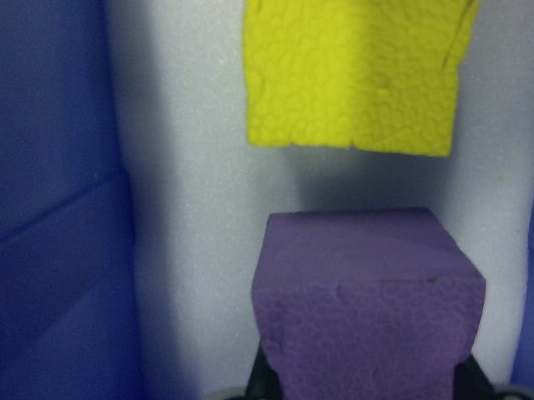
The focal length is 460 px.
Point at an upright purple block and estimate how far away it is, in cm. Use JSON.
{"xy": [367, 313], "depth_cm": 12.2}
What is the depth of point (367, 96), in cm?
12.9
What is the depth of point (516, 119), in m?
0.20
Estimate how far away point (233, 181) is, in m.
0.20
